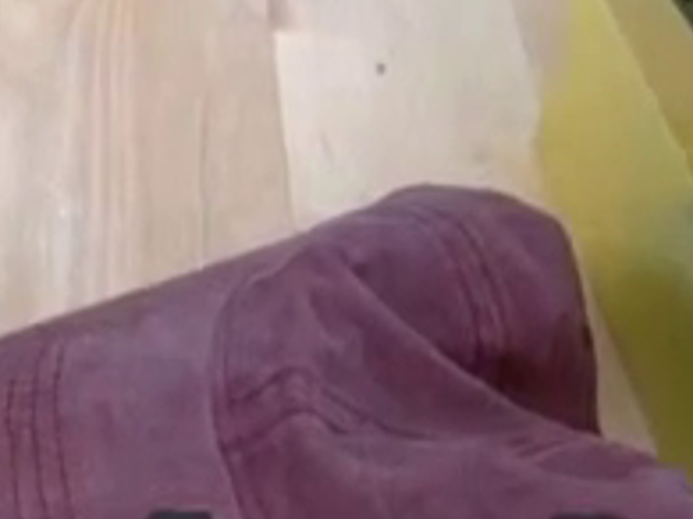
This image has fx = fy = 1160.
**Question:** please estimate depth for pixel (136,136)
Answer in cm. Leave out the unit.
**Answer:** 36.4

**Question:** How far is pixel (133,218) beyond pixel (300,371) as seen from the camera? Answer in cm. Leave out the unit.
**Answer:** 9.0

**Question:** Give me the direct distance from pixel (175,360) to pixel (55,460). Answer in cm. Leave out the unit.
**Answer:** 3.7

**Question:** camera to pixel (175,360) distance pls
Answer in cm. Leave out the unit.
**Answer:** 26.3

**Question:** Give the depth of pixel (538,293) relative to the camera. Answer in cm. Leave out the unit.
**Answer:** 31.4

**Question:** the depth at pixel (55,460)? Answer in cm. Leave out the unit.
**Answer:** 24.2

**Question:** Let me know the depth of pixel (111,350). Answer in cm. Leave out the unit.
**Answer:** 26.6

